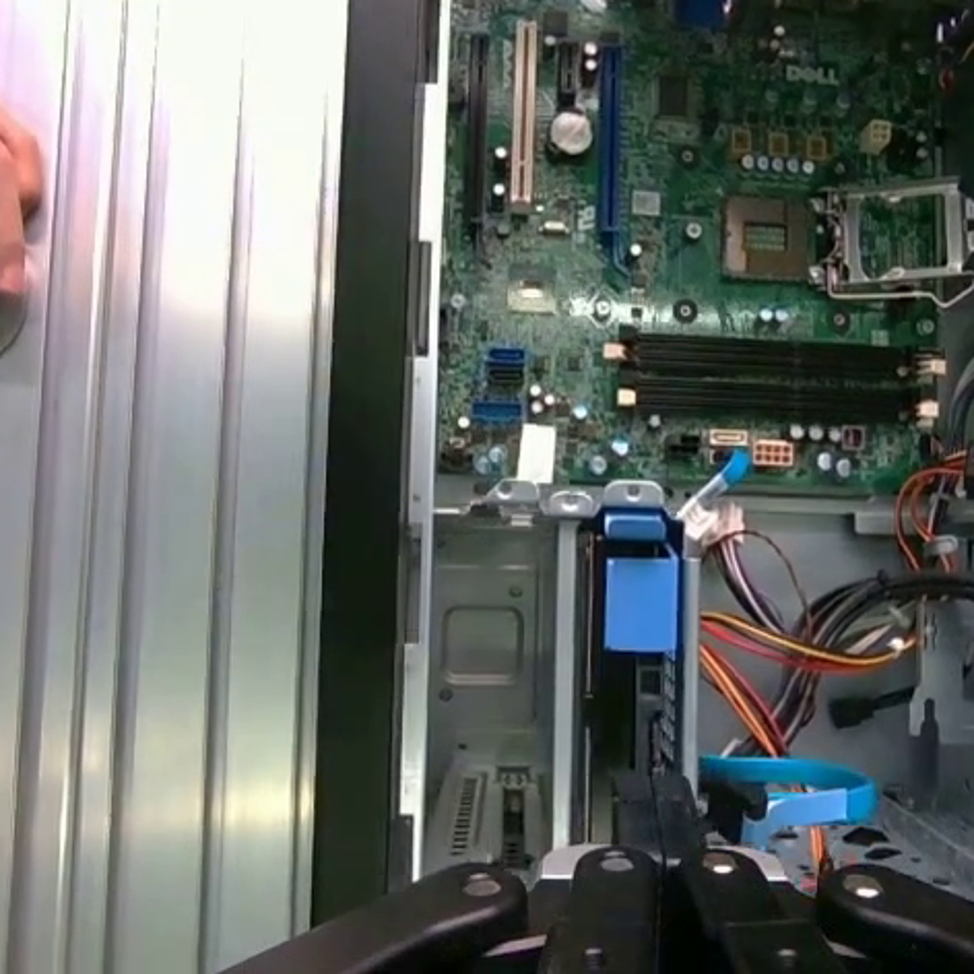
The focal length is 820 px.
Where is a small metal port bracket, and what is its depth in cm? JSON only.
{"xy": [838, 209], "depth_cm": 38.5}
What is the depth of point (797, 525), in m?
0.391
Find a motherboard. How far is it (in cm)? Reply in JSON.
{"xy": [700, 211], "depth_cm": 38.4}
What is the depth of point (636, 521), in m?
0.227
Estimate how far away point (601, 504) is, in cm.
23.3
